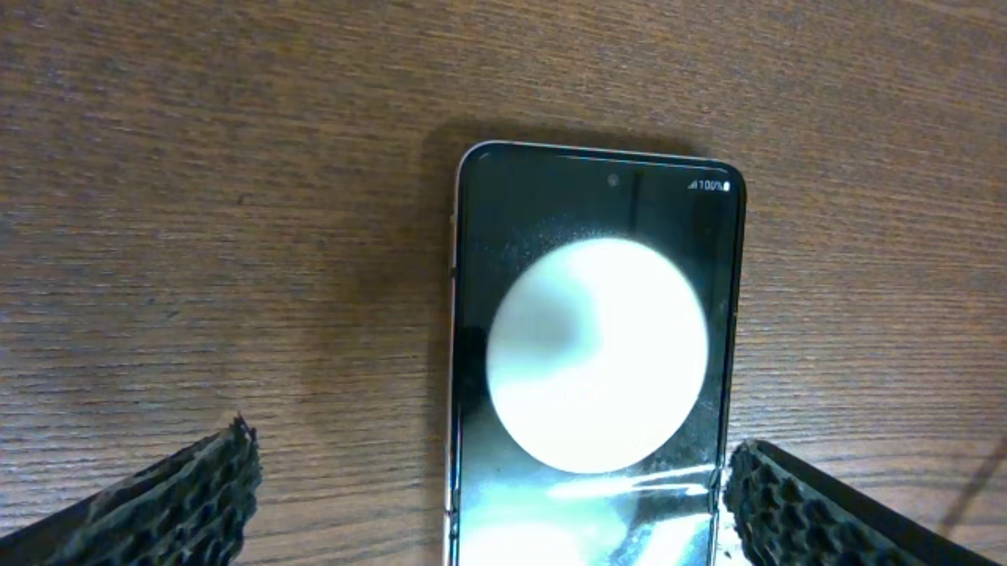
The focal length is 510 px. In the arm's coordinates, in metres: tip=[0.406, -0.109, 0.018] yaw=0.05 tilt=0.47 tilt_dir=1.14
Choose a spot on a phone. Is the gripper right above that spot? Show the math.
Phone: at (595, 257)
Where the gripper would land: (477, 427)
Gap right in the picture ≈ 0.027 m
Gap up in the picture ≈ 0.040 m
Picture right, in the arm's axes = (cos(yaw), sin(yaw)) = (cos(0.05), sin(0.05)) = (0.999, 0.050)
Picture up, in the arm's axes = (-sin(yaw), cos(yaw)) = (-0.050, 0.999)
Move = gap right · picture right + gap up · picture up = 0.027 · (0.999, 0.050) + 0.040 · (-0.050, 0.999) = (0.025, 0.041) m
New position = tip + move = (0.406, -0.109) + (0.025, 0.041) = (0.431, -0.068) m
Distance to move = √(0.025² + 0.041²) = 0.048 m
Lined up (within 0.02 m)? 0.048 ≥ 0.02, so no
